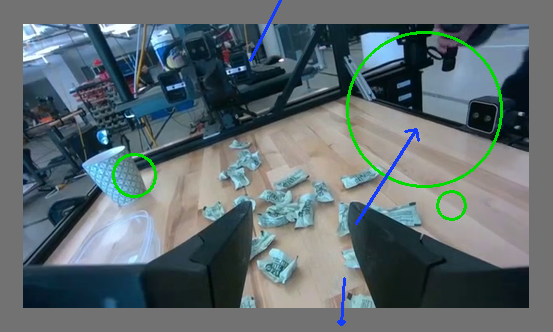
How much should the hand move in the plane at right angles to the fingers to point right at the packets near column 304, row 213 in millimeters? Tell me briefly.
Roughly 18 millimetres right and 87 millimetres down.
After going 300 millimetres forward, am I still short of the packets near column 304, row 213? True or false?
False.
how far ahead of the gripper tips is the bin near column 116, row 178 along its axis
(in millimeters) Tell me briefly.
About 302 millimetres.
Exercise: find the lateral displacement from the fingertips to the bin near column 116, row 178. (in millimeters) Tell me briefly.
Roughly 286 millimetres left for the bin near column 116, row 178.
